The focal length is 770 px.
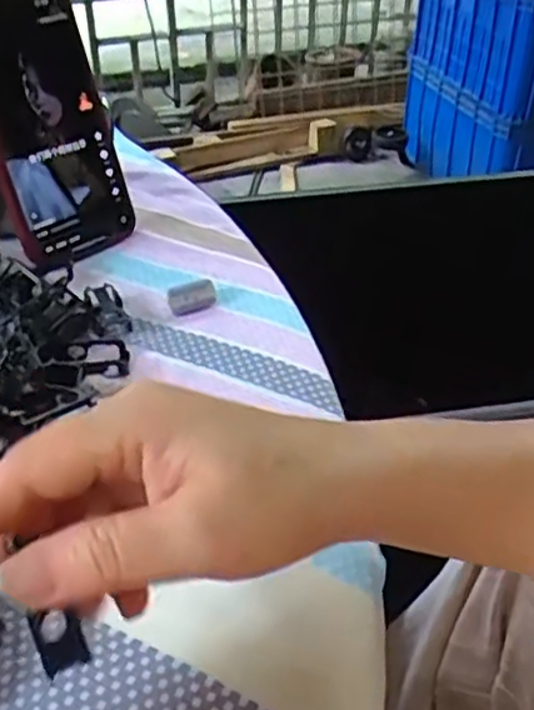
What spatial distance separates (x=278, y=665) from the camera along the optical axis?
26.9 cm

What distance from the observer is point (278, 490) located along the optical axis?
0.215 meters

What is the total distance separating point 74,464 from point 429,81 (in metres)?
2.289

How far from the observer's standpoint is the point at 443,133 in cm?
229.7

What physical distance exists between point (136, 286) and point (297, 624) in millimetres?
234

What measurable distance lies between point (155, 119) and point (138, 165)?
227.2 cm

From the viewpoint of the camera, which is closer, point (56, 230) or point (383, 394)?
point (56, 230)

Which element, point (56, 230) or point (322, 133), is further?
point (322, 133)

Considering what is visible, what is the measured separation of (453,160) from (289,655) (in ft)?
7.442

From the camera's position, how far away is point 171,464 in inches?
8.48

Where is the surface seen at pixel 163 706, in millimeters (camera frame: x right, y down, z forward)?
(-34, 116, 257)

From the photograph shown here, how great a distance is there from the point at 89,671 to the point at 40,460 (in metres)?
0.093

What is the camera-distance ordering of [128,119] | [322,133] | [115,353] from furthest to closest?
1. [128,119]
2. [322,133]
3. [115,353]

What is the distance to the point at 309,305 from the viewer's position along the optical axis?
1153 mm

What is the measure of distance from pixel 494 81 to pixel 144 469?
6.580 ft

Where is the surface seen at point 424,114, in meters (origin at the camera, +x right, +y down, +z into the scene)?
(0.480, -0.734, 2.321)

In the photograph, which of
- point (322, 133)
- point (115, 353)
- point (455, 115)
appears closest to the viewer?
point (115, 353)

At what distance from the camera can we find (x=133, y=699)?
25.9cm

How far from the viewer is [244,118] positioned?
2648 mm

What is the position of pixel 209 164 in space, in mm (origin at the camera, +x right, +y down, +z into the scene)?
(-185, -615, 2459)

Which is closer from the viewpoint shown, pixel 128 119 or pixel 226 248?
pixel 226 248

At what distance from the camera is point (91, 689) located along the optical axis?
261 millimetres

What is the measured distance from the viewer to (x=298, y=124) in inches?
100.15
